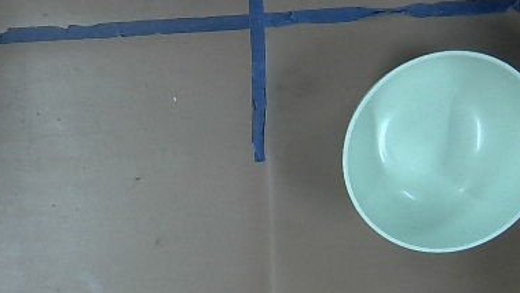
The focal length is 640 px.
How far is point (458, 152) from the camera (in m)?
0.466
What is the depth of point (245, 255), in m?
0.492
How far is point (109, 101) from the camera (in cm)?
45.9
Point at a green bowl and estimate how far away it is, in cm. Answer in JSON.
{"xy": [447, 150], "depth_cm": 46.6}
